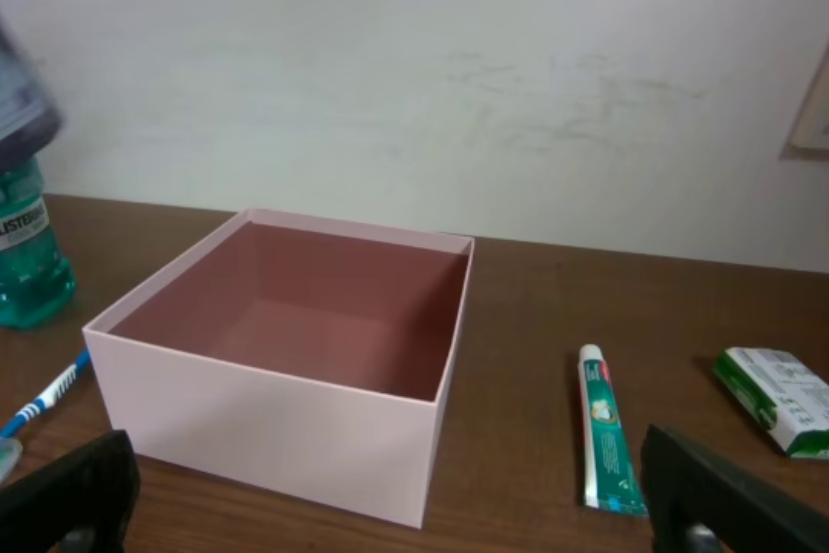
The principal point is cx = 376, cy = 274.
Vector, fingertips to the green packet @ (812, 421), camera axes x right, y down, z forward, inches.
(11.0, 2.3, 8.7)
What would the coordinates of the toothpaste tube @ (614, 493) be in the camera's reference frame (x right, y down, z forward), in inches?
(5.4, 4.9, 11.2)
